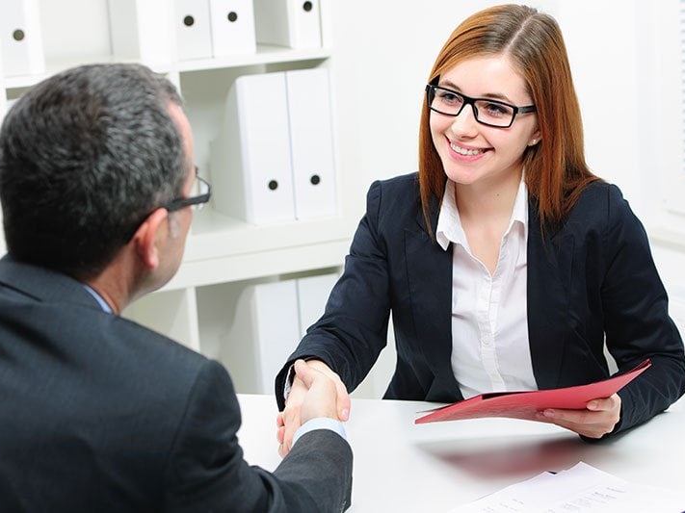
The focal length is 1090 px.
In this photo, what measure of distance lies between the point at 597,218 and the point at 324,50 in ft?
3.75

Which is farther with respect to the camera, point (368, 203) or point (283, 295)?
point (283, 295)

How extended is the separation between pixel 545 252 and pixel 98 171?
112 cm

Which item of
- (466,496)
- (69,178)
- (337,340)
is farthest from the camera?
(337,340)

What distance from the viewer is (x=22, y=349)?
1139 millimetres

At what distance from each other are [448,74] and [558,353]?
0.57 meters

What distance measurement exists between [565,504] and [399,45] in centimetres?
214

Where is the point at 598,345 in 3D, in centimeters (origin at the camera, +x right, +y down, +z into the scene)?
(50, 17, 211)

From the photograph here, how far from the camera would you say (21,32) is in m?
2.68

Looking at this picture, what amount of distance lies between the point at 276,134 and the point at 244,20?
308 millimetres

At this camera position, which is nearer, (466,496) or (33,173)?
(33,173)

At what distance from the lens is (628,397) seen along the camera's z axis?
5.76ft

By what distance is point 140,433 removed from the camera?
3.63 feet

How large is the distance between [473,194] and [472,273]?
16 centimetres

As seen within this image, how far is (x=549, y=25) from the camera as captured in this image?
2074 millimetres

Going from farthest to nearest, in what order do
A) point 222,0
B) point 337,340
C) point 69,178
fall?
1. point 222,0
2. point 337,340
3. point 69,178

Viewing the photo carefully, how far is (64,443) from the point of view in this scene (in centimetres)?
111

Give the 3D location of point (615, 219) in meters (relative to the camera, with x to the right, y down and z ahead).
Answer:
(0.51, -0.07, 2.02)

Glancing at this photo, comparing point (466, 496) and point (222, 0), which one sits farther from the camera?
point (222, 0)

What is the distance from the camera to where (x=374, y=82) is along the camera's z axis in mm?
3403

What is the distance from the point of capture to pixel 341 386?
1.85m

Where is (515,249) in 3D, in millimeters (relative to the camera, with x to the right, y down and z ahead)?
(333, -13, 2082)

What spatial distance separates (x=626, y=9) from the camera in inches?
120
